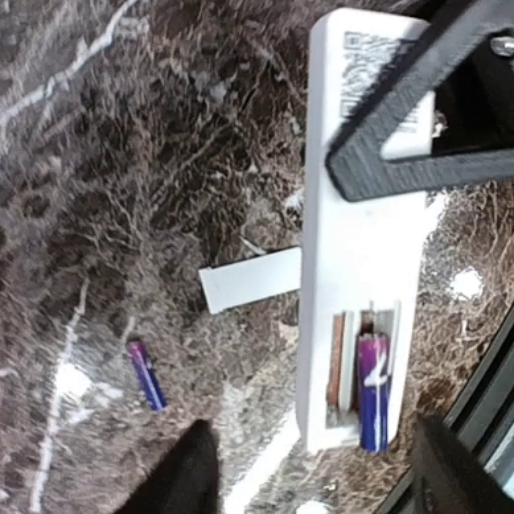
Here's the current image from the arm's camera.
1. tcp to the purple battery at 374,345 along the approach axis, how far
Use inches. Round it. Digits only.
2
